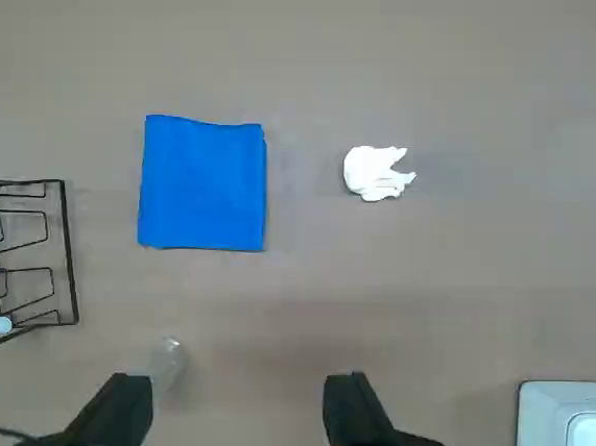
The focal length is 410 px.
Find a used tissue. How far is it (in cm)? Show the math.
Location: (371, 176)
Endpoints: (343, 174), (414, 174)
Size in pixels = 414 - 343 = 71 px
Physical size ≈ 10.6 cm
Distance from the camera = focal length * physical size / size in pixels = 410 * 10.6 / 71 = 61.2 cm
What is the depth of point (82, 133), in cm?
61.5
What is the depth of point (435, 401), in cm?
62.6
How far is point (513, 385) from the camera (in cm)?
61.8
